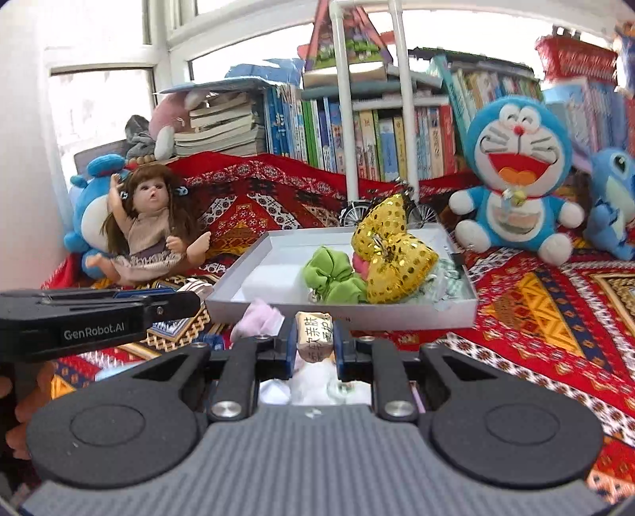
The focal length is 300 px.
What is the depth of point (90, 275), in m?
0.474
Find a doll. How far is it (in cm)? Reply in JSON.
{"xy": [154, 226], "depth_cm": 44.5}
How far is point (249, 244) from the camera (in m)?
0.534
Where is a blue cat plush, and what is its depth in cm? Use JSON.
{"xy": [515, 167], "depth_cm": 32.2}
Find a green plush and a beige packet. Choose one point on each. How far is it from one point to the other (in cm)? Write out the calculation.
Green plush: pixel (329, 273), depth ≈ 32.8 cm
Beige packet: pixel (313, 333), depth ≈ 12.1 cm
Gap in the image plane ≈ 2.1 cm
Depth gap = 32.8 - 12.1 = 20.7 cm
Straight-line distance = √(gap in the image plane² + depth gap²) = √(2.1² + 20.7²) = 20.8 cm
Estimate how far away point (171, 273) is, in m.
0.436
